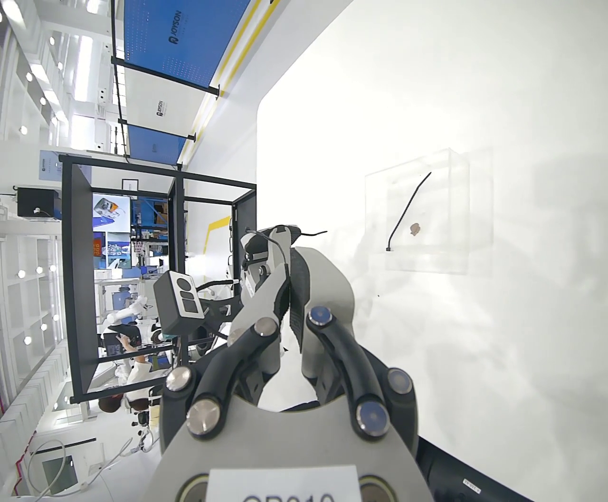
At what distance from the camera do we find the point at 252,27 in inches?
76.26

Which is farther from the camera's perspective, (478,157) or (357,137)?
(357,137)

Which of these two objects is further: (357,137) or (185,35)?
(185,35)

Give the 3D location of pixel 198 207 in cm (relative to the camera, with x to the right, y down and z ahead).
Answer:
(-159.7, -82.1, 368.2)

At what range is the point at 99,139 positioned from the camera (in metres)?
3.81

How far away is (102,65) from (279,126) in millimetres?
4683

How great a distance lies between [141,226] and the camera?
3.89 metres

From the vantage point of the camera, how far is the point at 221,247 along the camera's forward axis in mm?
2817

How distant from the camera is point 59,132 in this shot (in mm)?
3532

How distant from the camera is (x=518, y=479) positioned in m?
0.18

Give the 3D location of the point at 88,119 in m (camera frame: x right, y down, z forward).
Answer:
(-3.647, -2.490, 3.650)

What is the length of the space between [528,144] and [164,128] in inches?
172.33

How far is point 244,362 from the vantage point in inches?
2.97

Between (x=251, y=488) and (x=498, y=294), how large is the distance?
0.25 meters

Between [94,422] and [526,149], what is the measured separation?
17.623 feet

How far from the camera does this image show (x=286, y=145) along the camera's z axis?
492 mm

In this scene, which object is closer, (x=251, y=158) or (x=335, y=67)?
(x=335, y=67)
